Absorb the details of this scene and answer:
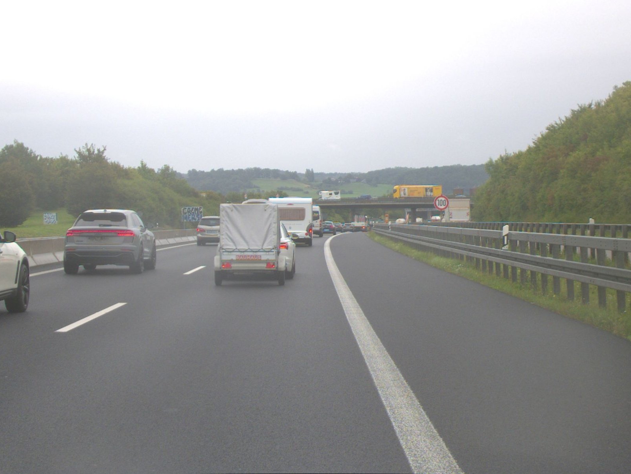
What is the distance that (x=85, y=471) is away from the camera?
8.11 m

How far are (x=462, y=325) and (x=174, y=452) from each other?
10508 mm

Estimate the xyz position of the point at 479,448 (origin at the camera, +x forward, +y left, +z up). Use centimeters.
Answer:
(888, -108, -137)

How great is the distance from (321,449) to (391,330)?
9162 mm

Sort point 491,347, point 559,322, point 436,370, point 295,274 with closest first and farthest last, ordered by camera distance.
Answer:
1. point 436,370
2. point 491,347
3. point 559,322
4. point 295,274

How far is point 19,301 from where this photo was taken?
20.6 meters

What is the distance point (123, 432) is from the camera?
30.6 ft

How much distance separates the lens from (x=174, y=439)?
9.16 meters

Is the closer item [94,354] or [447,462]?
[447,462]

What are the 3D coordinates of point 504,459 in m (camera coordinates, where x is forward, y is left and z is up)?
(8.38, -1.17, -1.37)

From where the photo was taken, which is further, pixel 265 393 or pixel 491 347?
pixel 491 347

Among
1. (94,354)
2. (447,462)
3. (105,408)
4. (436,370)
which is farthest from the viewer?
(94,354)

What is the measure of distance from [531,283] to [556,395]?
60.9 ft

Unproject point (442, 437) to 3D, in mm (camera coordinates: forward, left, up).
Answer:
(9313, -876, -1368)

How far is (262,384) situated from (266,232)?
53.3 feet

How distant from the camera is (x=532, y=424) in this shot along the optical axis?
9.95m

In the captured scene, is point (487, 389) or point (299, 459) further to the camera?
point (487, 389)

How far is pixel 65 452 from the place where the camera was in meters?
8.69

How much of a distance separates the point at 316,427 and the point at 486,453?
146cm

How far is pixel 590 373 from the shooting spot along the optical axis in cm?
1324

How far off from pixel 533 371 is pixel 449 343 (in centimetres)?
268

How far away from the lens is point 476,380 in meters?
12.6

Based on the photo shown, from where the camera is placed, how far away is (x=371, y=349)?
602 inches
